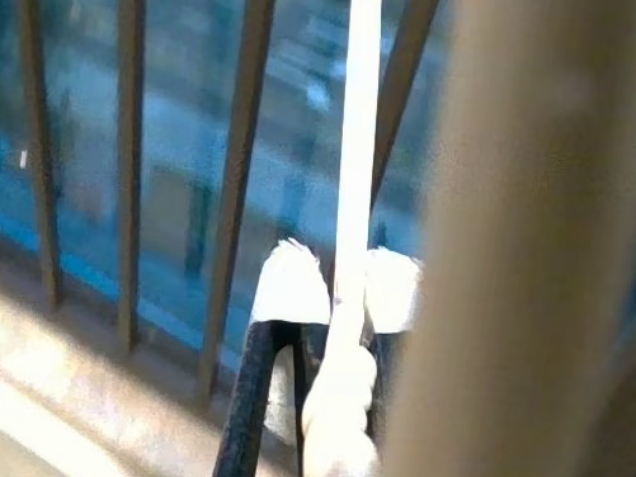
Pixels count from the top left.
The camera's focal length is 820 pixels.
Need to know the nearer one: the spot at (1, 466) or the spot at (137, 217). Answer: The spot at (137, 217).
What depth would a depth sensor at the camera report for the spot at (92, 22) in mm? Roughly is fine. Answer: Depth: 814 mm.
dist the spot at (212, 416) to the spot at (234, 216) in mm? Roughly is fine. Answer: I get 343 mm.
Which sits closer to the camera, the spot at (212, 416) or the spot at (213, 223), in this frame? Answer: The nearer one is the spot at (213, 223).
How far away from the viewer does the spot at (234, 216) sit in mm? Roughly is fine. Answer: I'd estimate 850 mm.
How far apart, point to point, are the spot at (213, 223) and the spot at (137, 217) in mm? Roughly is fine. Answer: Around 106 mm.
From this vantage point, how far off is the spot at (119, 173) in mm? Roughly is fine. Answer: 910 mm or so.
